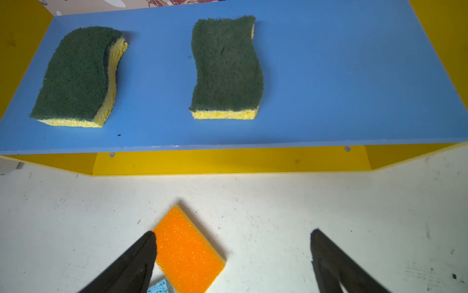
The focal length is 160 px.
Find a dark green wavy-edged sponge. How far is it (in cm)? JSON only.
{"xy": [228, 92], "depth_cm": 15.5}
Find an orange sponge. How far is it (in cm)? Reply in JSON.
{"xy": [189, 260], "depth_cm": 23.8}
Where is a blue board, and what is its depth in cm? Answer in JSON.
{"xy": [358, 83], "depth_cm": 17.1}
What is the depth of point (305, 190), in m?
0.275
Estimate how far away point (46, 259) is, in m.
0.270
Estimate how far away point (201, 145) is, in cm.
16.4
